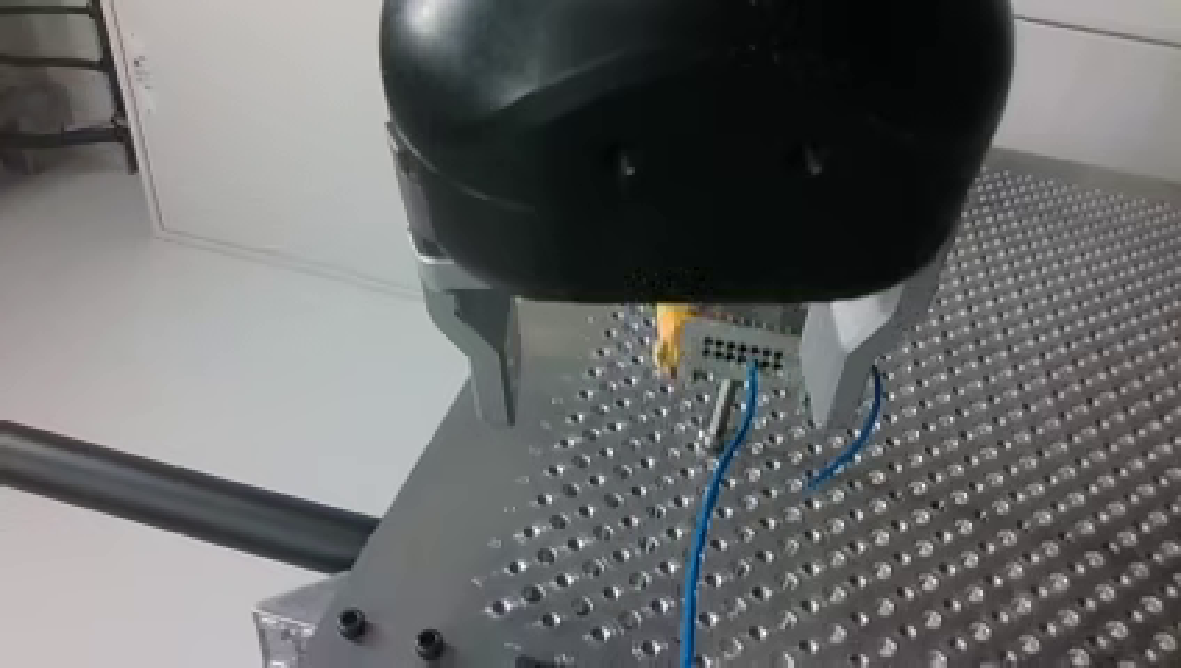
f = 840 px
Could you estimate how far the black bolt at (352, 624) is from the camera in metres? About 0.311 m
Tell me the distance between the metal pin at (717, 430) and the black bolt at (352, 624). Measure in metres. About 0.194 m
